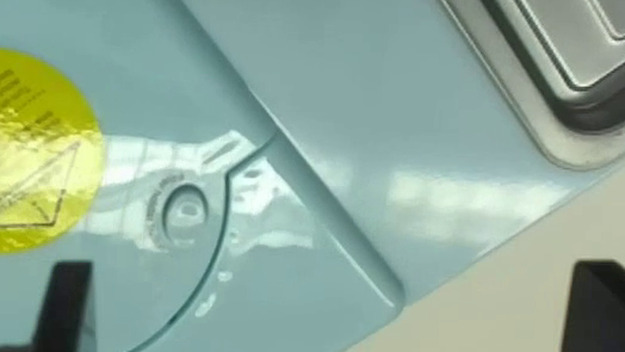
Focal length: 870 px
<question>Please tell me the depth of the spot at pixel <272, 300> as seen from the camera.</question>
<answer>approx. 28.3 cm</answer>
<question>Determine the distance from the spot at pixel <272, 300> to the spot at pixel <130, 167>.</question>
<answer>approx. 6.5 cm</answer>
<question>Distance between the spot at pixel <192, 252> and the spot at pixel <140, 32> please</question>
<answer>approx. 7.2 cm</answer>
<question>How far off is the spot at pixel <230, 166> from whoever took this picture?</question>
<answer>approx. 26.1 cm</answer>
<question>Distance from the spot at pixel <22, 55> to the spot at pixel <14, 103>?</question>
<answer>approx. 1.4 cm</answer>
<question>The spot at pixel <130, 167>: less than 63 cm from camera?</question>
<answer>yep</answer>
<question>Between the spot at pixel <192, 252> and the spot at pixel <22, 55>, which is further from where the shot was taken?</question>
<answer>the spot at pixel <192, 252></answer>
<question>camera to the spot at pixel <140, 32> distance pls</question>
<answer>approx. 23.9 cm</answer>
